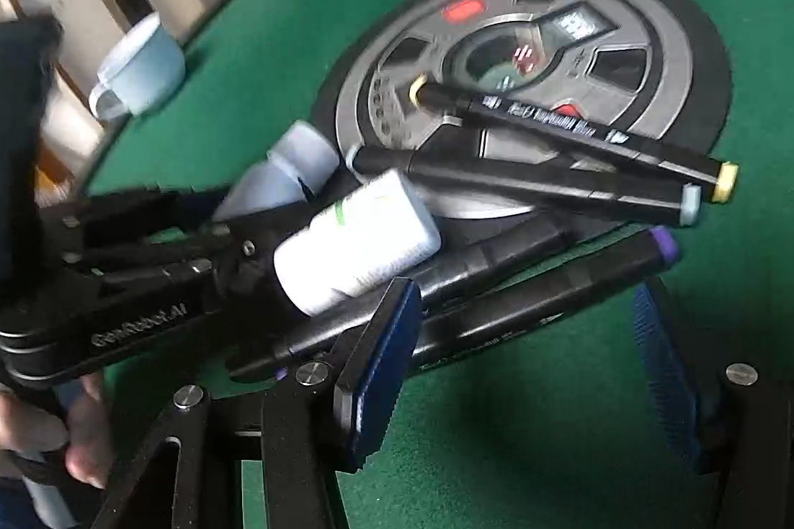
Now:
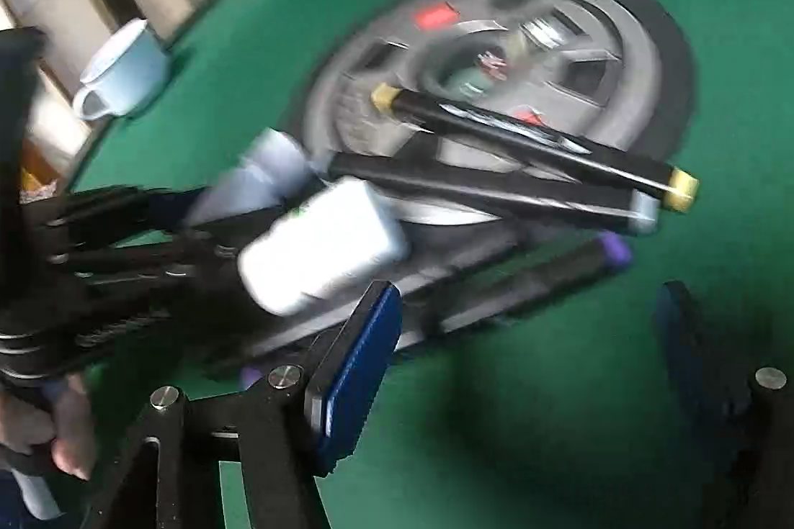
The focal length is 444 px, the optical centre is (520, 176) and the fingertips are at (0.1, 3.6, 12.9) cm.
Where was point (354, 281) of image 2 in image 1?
[387, 277]
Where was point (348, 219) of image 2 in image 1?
[383, 213]
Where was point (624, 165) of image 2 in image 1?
[668, 157]
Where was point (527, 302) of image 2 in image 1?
[570, 296]
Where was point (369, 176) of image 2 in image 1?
[404, 170]
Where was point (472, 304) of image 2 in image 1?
[513, 297]
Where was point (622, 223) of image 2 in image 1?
[668, 215]
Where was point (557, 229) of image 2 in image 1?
[601, 221]
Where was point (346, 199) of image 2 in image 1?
[382, 192]
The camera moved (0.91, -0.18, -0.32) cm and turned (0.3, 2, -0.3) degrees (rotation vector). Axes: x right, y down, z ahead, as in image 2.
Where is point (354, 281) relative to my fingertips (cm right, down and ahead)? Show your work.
In image 1: (387, 277)
Lens distortion: too large to triangulate
Estimated depth: about 13.8 cm
Right of the camera: about -5.5 cm
Down from the camera: about 3.5 cm
From the fingertips = (right, down, depth) - fingertips = (-5.5, 3.5, 13.8) - (0.1, 3.6, 12.9) = (-5.6, -0.1, 0.9) cm
Would closing now pinch that exact spot? no
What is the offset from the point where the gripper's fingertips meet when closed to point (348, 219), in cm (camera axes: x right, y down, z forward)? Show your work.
In image 1: (383, 213)
Lens distortion: too large to triangulate
Estimated depth: about 13.6 cm
Right of the camera: about -5.6 cm
Down from the camera: about 1.4 cm
From the fingertips = (right, down, depth) - fingertips = (-5.6, 1.4, 13.6) - (0.1, 3.6, 12.9) = (-5.7, -2.2, 0.7) cm
Would closing now pinch that exact spot? no
